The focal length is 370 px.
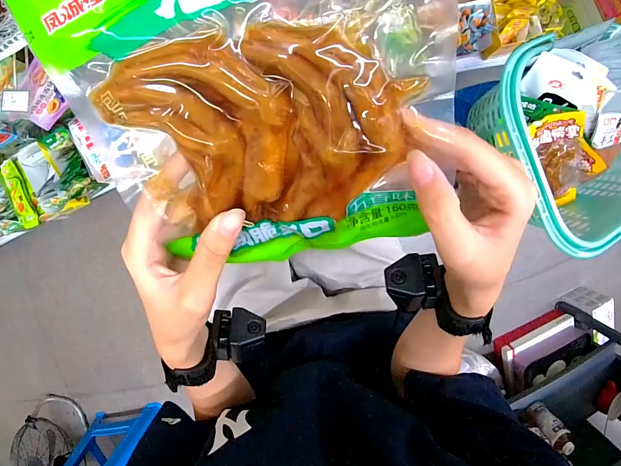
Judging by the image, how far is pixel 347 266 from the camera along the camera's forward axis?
1.648 ft

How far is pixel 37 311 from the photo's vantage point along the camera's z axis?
117.6 centimetres

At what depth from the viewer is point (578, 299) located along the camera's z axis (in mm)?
1047

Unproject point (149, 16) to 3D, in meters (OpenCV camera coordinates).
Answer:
(-0.063, -0.088, 0.118)

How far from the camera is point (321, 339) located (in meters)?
0.441

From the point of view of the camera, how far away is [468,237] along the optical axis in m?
0.171

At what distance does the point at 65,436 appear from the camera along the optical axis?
115.9 cm

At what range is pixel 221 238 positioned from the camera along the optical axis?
18.9cm

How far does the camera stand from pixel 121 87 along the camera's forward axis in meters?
0.136

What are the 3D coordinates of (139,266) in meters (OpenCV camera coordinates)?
(-0.096, 0.019, 0.191)

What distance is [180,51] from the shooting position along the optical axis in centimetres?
12.9

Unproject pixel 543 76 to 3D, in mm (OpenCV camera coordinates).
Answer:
(341, -226, 413)

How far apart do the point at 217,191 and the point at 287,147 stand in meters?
0.045

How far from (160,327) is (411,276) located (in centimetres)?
18.2
